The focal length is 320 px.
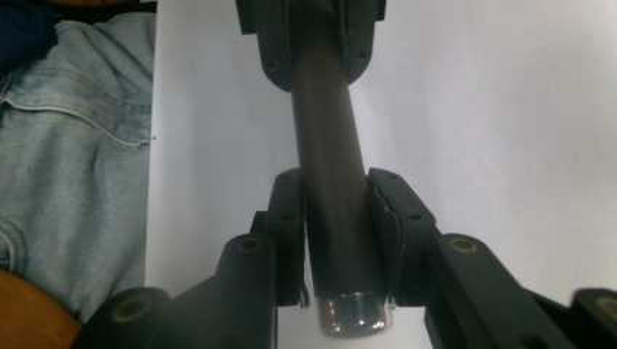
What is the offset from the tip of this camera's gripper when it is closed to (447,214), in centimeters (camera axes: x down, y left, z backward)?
(1.3, -6.7, -5.8)

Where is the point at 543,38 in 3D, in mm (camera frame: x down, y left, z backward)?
(-77, -133, -177)

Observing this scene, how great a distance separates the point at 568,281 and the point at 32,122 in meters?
0.368

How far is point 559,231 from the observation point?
16.6 centimetres

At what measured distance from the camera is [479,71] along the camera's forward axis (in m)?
0.177

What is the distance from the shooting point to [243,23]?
100mm

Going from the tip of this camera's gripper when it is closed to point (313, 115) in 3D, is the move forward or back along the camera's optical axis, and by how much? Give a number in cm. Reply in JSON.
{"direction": "back", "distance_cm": 2.0}

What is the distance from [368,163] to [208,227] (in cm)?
9.7

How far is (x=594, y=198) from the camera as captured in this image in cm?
16.6

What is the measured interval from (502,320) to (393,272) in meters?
0.027

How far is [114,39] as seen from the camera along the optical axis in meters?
0.311

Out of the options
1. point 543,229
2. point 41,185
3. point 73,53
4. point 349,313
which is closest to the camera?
point 349,313

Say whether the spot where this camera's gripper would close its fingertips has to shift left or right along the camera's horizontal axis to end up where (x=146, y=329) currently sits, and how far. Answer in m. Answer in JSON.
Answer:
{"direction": "left", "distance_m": 0.036}

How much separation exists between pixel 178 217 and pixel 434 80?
16.5 centimetres

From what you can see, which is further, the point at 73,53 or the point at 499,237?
the point at 73,53

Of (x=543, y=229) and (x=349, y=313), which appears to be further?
(x=543, y=229)

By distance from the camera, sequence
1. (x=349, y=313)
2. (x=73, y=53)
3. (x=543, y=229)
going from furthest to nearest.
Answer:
(x=73, y=53) → (x=543, y=229) → (x=349, y=313)

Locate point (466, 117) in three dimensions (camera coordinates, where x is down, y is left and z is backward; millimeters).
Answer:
(-32, -88, -175)

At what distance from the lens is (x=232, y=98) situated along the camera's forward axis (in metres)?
0.184

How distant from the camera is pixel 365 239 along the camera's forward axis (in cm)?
7.9

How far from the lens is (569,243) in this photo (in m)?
0.165

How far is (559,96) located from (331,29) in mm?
150

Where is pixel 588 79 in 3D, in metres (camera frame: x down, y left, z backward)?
(-0.053, -0.155, -0.173)

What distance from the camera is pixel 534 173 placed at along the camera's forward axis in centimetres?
17.0

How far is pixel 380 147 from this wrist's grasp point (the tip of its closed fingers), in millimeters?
75

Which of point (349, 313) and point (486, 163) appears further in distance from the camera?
point (486, 163)
